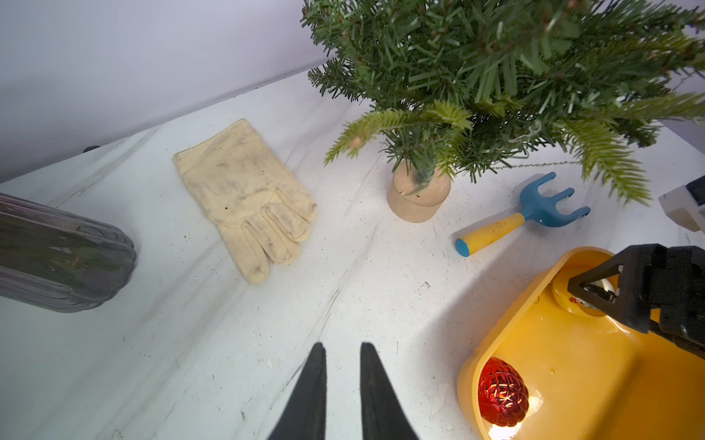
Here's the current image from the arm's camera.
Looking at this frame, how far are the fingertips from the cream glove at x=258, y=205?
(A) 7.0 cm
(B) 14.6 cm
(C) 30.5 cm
C
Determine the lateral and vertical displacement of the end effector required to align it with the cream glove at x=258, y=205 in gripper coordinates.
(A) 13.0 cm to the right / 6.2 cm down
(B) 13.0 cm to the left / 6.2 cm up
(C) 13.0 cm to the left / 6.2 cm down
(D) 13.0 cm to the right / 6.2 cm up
C
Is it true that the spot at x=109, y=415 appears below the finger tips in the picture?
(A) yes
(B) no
A
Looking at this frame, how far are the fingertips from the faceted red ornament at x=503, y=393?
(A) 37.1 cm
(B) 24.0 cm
B
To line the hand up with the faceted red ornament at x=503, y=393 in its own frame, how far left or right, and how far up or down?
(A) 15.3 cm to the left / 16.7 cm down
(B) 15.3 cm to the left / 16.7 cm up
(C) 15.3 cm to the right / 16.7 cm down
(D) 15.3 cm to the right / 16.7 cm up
C
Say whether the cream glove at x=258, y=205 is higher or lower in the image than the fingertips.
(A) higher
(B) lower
A
